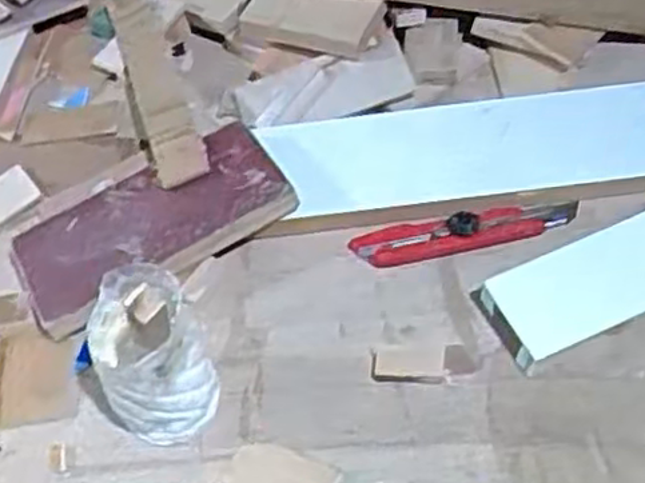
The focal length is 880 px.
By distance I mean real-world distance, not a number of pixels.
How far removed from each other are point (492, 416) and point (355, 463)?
0.089 m

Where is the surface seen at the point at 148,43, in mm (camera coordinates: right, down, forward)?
(-153, -175, 769)

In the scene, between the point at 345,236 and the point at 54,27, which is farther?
the point at 54,27

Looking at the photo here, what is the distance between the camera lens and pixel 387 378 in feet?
1.865

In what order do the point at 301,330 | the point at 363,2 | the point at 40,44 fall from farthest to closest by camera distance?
the point at 40,44 → the point at 363,2 → the point at 301,330

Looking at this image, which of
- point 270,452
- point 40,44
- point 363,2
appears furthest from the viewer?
point 40,44

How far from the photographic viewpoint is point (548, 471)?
525 millimetres

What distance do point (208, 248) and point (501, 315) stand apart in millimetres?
205

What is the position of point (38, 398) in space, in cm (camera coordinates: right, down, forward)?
(-18.8, 10.3, 58.2)

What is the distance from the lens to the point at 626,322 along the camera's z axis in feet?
1.862

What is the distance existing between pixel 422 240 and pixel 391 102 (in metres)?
0.135

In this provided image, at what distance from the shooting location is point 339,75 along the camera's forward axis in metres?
0.720

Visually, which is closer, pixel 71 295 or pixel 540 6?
pixel 71 295

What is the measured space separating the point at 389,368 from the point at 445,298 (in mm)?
68

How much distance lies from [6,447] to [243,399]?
0.502ft

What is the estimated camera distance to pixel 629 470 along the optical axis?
20.62 inches

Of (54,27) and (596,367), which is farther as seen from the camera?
(54,27)

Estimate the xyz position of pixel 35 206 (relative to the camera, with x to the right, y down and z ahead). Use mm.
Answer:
(-223, -27, 679)

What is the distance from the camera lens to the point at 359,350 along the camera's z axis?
1.934ft

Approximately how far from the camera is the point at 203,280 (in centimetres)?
62.2

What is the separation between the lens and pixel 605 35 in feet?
2.416

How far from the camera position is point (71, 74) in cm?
78.1

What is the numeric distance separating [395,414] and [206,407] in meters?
0.118
